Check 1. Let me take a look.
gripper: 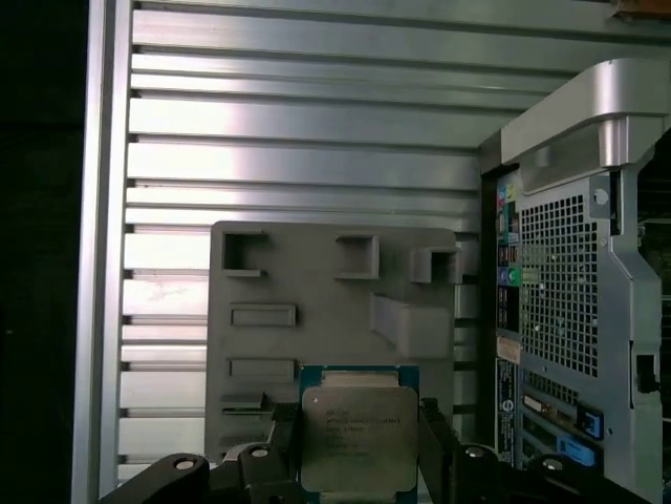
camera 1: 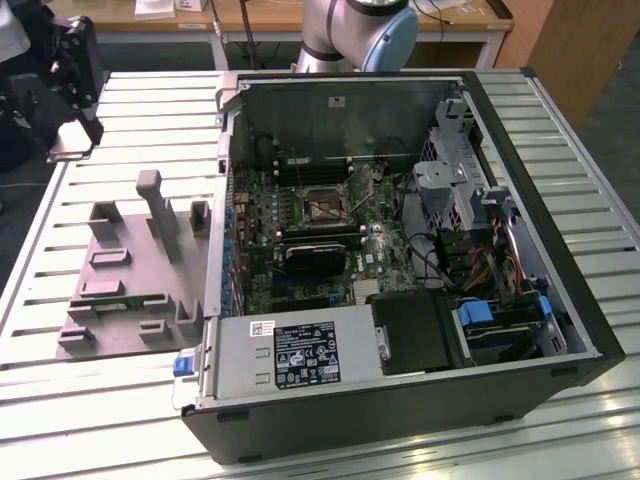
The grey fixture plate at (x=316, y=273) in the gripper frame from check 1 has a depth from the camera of thirty-seven centimetres.
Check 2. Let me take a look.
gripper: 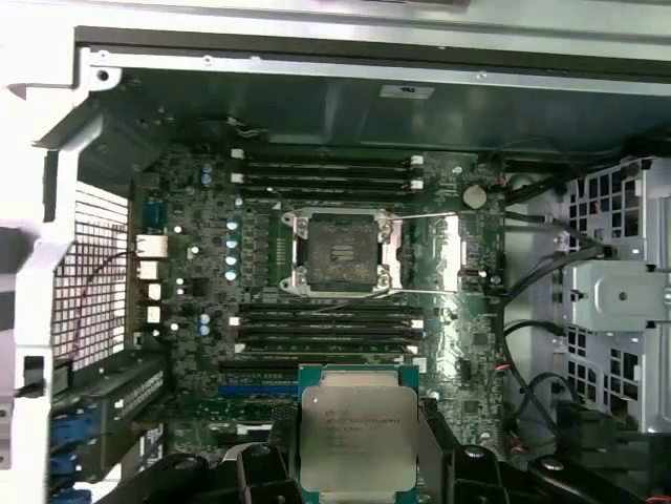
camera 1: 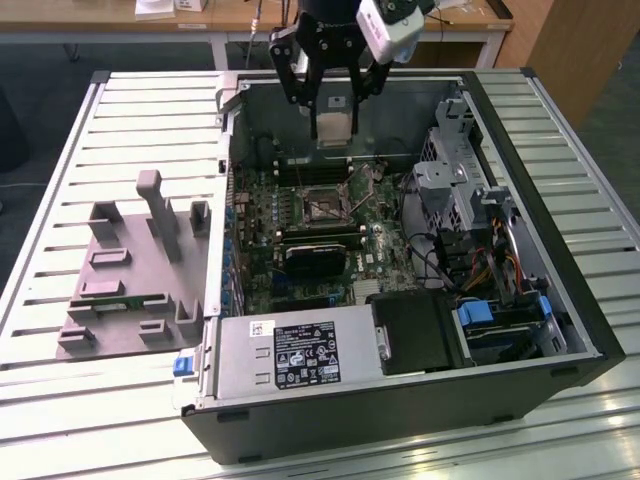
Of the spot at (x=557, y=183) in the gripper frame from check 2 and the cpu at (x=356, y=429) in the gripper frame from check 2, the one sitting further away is the spot at (x=557, y=183) in the gripper frame from check 2.
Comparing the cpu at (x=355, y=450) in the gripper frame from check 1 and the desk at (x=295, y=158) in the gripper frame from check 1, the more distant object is the desk.
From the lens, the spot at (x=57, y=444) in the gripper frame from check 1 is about one hundred fifteen centimetres away.
